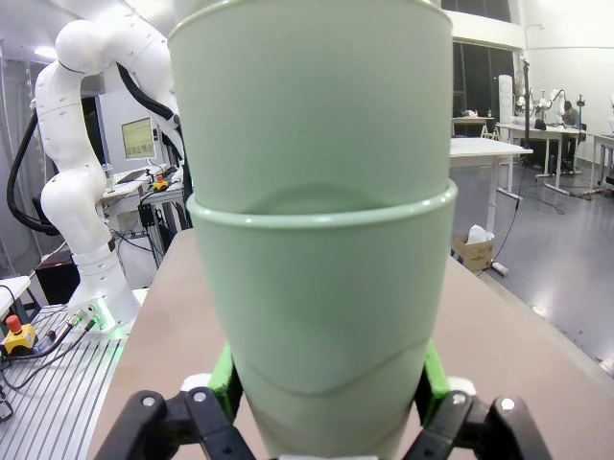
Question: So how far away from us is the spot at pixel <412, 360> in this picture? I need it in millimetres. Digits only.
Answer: 90

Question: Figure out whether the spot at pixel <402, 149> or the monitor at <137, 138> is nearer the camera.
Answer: spot at pixel <402, 149>

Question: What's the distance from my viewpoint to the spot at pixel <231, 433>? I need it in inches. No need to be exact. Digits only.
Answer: 3

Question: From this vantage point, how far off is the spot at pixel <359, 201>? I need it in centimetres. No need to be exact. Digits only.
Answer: 7

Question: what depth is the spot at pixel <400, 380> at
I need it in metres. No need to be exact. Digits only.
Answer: 0.09

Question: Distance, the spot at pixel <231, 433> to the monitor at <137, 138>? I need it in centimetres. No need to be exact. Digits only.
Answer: 352

